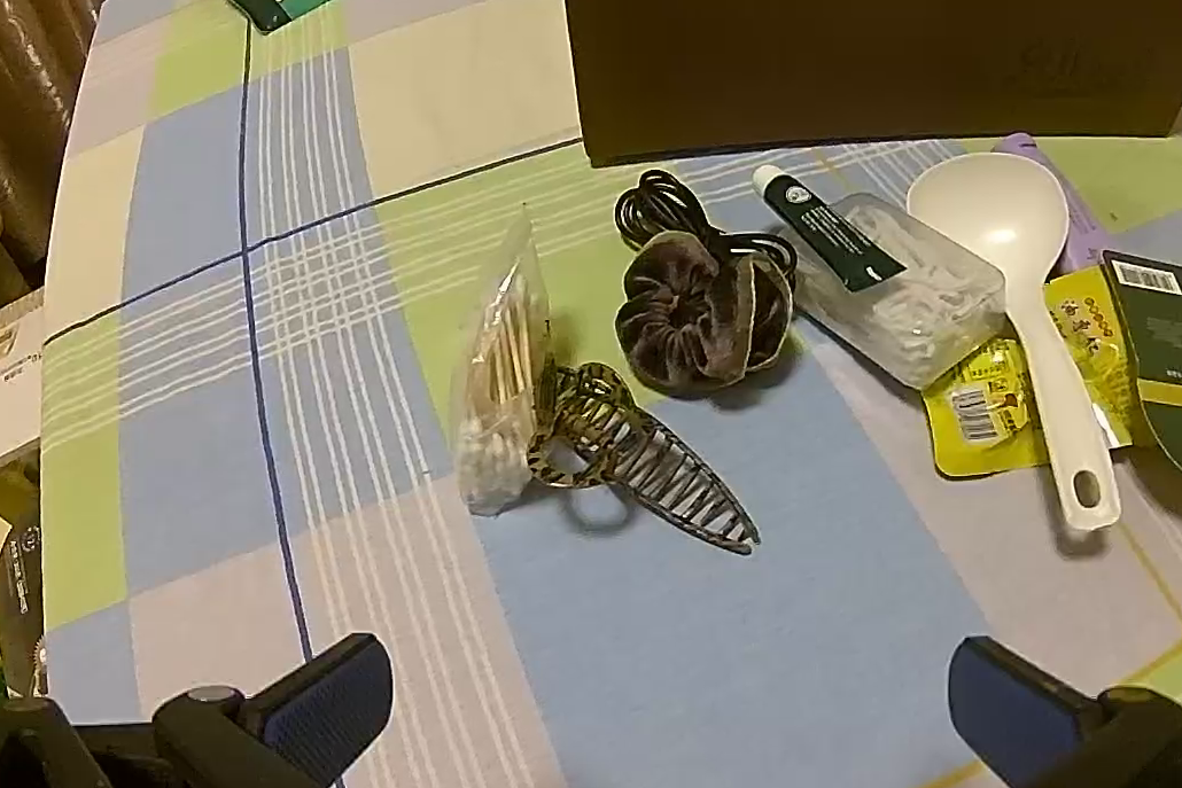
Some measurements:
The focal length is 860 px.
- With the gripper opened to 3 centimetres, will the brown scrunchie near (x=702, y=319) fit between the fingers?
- no
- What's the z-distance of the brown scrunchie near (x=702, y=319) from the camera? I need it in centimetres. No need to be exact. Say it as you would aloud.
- thirty-one centimetres
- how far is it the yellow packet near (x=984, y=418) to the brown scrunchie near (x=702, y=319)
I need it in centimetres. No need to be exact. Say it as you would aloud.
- eleven centimetres
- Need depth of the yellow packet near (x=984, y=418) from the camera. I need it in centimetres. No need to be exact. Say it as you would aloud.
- thirty-one centimetres
